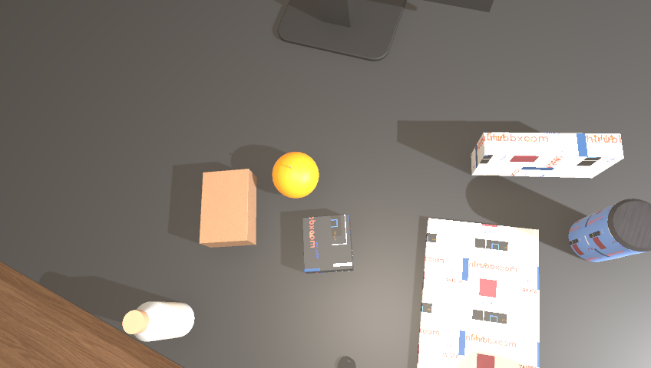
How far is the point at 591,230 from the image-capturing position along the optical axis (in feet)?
1.794

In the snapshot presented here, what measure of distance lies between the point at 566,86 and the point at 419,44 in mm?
257

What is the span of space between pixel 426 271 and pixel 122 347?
1344mm

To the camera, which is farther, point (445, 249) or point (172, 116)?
point (172, 116)

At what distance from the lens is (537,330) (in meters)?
0.579

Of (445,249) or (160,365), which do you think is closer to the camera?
(445,249)

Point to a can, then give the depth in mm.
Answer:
[613,231], 501 mm

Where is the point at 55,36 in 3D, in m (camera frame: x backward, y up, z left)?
(-0.871, 0.313, 0.572)

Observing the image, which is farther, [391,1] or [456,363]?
[391,1]

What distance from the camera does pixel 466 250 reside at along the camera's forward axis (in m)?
0.623

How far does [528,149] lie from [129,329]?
593 millimetres

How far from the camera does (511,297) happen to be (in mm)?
596

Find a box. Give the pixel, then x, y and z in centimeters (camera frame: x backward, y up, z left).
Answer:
(228, 208), at (-65.4, -4.0, 15.5)

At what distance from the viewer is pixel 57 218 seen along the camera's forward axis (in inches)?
29.28

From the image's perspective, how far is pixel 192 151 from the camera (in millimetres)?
747

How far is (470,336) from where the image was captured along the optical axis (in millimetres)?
588

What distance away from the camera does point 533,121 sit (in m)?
0.679

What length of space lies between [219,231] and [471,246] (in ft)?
1.281

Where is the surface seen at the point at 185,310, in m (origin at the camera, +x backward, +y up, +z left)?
(-0.638, -0.196, 0.218)
